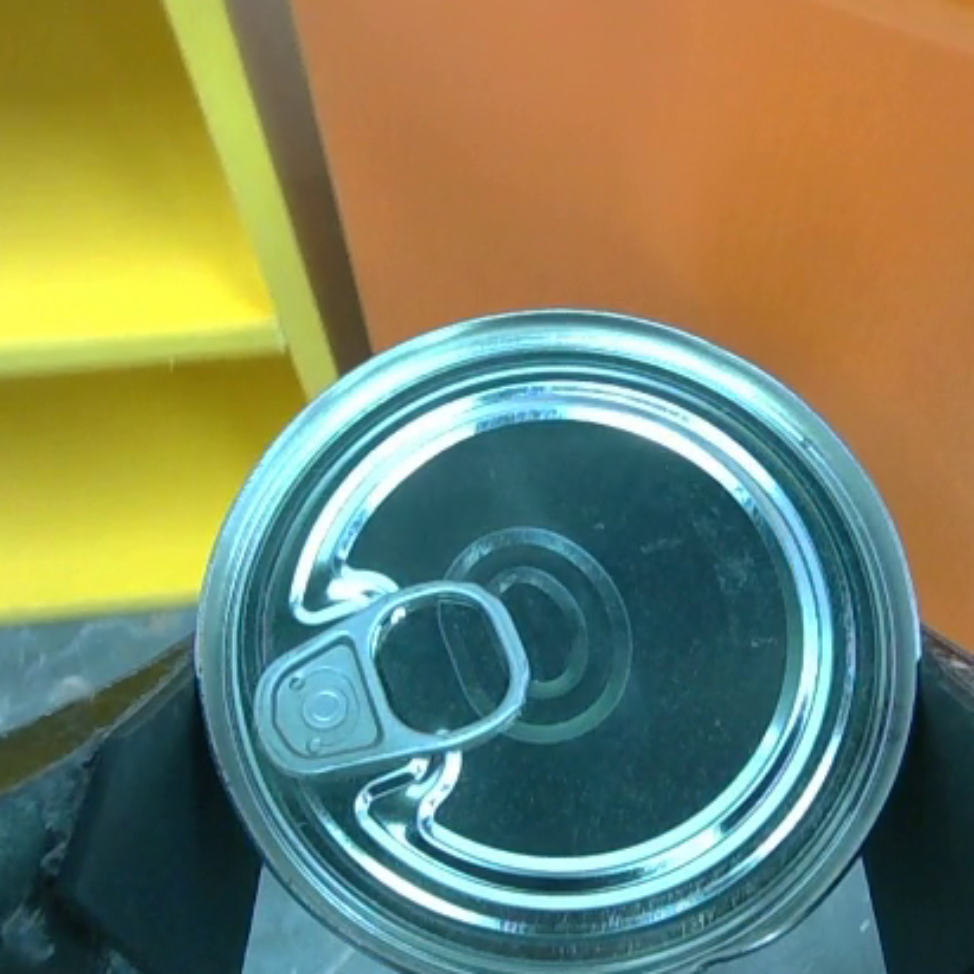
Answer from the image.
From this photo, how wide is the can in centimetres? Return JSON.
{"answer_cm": 8.1}
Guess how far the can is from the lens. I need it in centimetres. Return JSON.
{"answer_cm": 10.8}
